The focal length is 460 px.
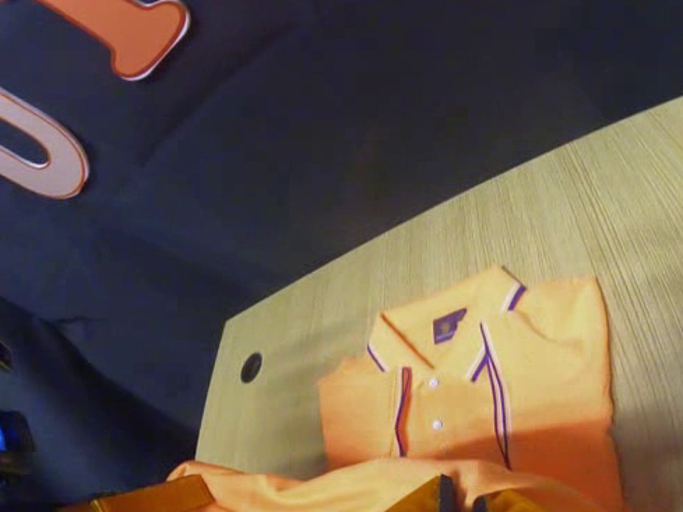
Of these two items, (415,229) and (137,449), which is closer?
(415,229)

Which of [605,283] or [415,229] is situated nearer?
[605,283]

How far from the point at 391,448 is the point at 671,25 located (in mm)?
523

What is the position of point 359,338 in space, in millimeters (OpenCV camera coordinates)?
(19, 106, 503)

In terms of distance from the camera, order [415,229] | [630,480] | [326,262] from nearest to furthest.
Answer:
[630,480]
[415,229]
[326,262]

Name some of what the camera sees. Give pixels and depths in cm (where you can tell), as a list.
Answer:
- hem (306, 508)
- shirt (516, 382): 31.5 cm

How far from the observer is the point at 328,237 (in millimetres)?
624

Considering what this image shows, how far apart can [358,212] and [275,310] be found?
239 millimetres

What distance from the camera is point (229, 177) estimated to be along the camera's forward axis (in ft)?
1.736

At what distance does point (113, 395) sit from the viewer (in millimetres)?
857

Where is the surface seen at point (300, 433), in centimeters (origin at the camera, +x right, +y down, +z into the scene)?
(-5.4, 22.3, 47.1)

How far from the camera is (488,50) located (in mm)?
356

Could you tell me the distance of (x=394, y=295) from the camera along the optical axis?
508mm

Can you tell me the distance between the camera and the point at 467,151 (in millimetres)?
470

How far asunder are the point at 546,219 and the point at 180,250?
52.5cm

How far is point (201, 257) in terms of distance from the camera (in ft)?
2.259

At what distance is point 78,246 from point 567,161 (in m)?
0.739

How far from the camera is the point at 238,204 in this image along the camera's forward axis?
22.49 inches
